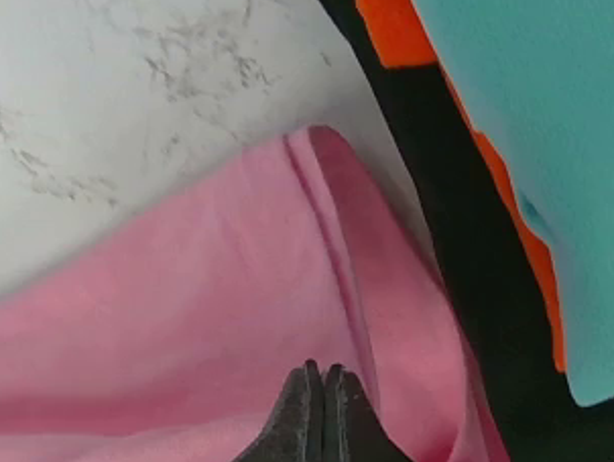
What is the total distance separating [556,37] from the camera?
0.134m

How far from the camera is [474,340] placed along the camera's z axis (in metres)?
0.188

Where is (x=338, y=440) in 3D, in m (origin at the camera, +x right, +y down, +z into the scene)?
(0.004, 0.028, 0.106)

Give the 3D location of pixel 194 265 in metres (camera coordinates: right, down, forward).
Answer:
(-0.034, 0.011, 0.242)

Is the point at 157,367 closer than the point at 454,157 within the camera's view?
No

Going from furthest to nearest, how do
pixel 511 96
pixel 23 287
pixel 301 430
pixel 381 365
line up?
pixel 23 287
pixel 381 365
pixel 511 96
pixel 301 430

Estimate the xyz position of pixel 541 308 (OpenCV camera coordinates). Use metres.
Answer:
(0.054, 0.018, 0.180)

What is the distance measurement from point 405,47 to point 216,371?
11.5 centimetres

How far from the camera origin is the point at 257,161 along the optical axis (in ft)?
0.768

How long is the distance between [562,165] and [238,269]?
0.406 ft

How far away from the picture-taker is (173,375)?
0.246 m

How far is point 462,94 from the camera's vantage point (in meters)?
0.139

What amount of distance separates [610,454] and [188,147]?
0.486ft

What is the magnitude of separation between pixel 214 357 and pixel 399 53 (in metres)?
0.110

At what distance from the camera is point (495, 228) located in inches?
7.25

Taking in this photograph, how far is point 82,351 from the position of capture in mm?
253

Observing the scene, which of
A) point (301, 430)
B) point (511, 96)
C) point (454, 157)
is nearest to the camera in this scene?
point (301, 430)

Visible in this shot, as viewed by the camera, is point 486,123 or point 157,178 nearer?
point 486,123

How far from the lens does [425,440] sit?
0.210 meters

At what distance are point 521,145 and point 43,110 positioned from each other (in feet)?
0.573

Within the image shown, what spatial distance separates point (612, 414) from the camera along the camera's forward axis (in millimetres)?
174

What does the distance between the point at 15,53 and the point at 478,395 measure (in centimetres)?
18.0

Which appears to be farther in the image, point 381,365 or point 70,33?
point 70,33
